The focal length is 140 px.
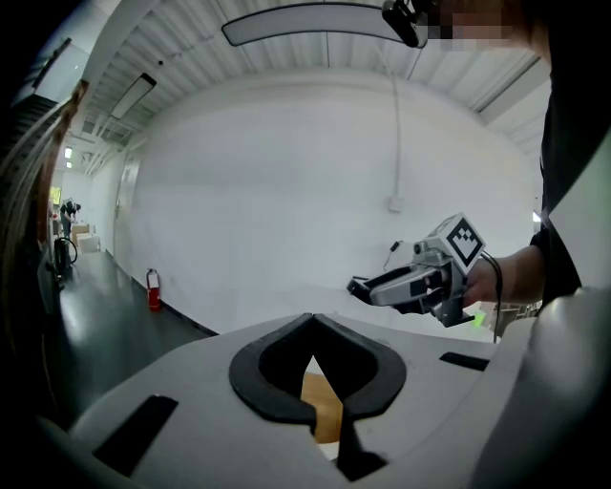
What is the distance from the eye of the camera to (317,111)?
2.739 feet

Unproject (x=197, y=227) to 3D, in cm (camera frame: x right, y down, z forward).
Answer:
(-91.4, -12.7, 100.0)

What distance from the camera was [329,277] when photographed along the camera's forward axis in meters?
0.872

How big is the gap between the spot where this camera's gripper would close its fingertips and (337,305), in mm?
673

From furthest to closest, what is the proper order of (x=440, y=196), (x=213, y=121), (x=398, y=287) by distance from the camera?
(x=213, y=121) > (x=440, y=196) > (x=398, y=287)

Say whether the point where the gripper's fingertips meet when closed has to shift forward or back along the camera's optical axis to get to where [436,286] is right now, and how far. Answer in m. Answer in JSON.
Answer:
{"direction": "forward", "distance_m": 0.050}

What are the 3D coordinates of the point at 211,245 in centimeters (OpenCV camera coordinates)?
(-75.2, 2.0, 98.5)

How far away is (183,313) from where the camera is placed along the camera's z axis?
1070 mm

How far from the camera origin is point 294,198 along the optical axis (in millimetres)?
885

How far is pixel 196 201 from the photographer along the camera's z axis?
0.995 m

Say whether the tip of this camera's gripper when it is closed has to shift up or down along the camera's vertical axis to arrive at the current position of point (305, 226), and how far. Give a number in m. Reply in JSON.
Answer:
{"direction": "up", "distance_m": 0.155}

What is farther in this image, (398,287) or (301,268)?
(301,268)

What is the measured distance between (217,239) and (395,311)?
123.8cm

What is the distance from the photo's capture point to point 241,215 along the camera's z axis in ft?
3.086

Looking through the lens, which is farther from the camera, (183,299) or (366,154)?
(183,299)

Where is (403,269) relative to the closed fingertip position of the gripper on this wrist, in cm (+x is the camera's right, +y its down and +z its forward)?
(15.8, -0.6, 12.0)

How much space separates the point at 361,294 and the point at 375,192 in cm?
79.6

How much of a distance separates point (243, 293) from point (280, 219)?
59.4 cm

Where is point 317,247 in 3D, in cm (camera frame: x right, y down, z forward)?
(4.6, 2.7, 87.8)

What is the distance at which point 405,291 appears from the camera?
0.171 metres

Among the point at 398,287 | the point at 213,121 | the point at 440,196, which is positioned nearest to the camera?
the point at 398,287

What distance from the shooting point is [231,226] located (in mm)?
954

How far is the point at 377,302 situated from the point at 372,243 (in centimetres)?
71.1

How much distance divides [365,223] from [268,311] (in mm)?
865

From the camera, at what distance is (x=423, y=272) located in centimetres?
16.9

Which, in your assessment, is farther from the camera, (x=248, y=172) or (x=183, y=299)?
(x=183, y=299)

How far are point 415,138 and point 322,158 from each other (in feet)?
2.296
